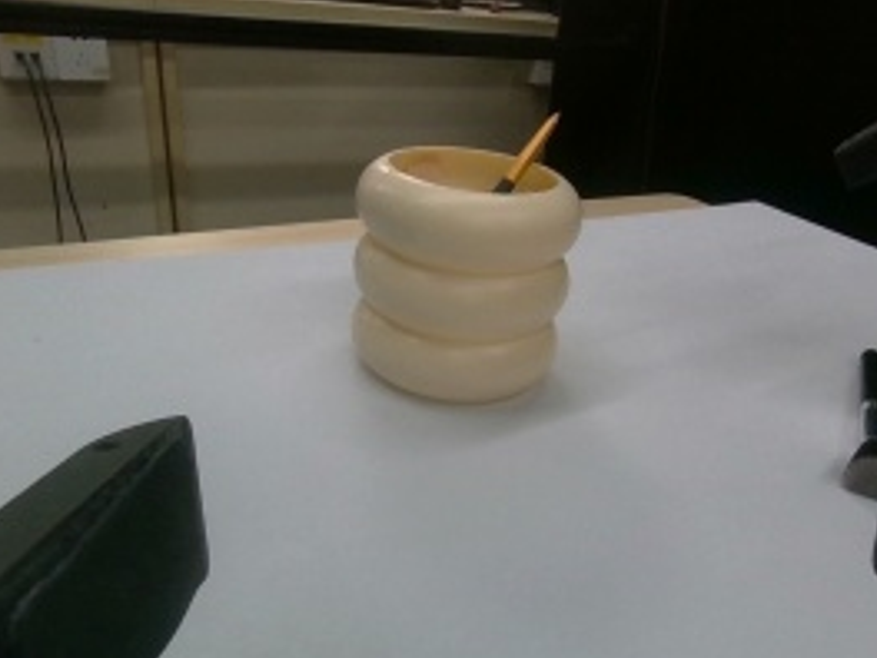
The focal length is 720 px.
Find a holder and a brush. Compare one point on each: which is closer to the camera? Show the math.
Holder: at (463, 270), depth: about 30.0 cm
Brush: at (872, 427), depth: about 34.5 cm
Comparison: 30.0 < 34.5
Closer: holder
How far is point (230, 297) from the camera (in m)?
0.409
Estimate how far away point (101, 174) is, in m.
1.367
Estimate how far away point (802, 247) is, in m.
0.612
